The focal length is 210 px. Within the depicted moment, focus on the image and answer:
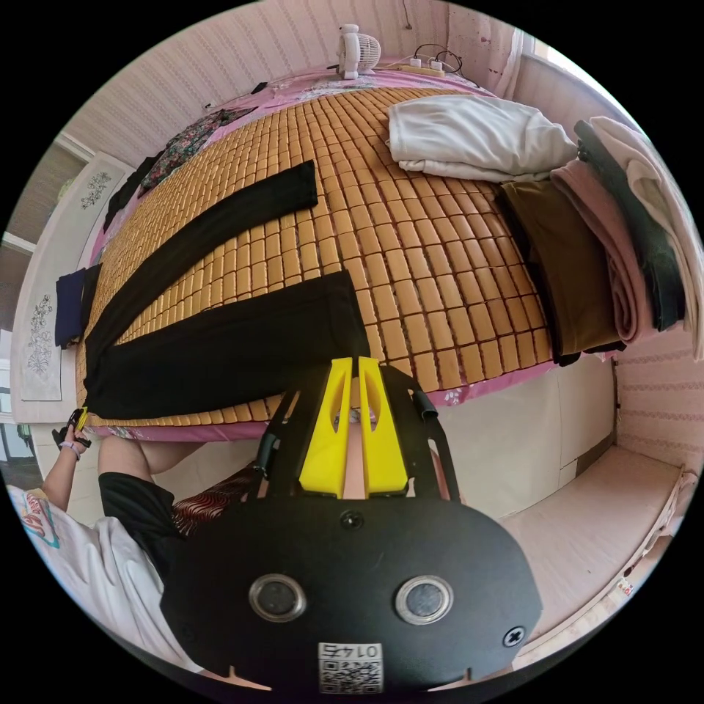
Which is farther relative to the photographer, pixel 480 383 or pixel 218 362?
pixel 218 362

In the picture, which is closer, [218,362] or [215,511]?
[218,362]

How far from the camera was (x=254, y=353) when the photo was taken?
0.220 m

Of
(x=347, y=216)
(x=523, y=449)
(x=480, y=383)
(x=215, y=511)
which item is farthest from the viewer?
(x=523, y=449)

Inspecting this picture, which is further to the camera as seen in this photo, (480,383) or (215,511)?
(215,511)

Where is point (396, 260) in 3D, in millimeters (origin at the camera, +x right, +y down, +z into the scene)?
(49, -109, 211)

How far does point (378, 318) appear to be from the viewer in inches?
8.28

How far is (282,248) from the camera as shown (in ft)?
0.770

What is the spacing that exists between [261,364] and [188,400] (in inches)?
5.53

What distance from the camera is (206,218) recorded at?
25.4 centimetres

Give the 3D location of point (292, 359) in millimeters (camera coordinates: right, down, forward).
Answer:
(-64, 1, 214)

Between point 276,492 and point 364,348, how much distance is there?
0.538 ft

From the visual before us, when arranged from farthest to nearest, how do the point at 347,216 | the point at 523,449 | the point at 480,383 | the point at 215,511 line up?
the point at 523,449, the point at 215,511, the point at 347,216, the point at 480,383

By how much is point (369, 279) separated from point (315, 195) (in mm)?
155

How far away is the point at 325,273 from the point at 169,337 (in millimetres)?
267

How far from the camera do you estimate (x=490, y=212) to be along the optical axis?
19.4 centimetres

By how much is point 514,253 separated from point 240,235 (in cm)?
37.9

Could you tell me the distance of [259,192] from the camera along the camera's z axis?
241mm

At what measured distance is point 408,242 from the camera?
0.211 metres

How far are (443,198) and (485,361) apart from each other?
217 mm

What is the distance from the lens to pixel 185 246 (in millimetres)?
260

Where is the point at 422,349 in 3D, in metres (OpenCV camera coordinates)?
(0.070, -0.009, 0.199)

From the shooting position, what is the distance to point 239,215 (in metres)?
0.245
